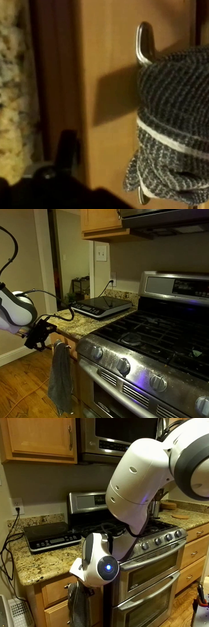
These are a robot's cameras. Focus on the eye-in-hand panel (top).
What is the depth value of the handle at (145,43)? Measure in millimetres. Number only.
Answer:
218
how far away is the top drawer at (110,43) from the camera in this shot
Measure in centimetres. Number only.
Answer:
20.0
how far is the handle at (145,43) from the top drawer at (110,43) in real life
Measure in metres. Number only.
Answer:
0.030
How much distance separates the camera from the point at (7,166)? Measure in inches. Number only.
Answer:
5.6
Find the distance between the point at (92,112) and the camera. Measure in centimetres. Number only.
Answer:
19.8
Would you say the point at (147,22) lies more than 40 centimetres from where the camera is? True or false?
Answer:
False.
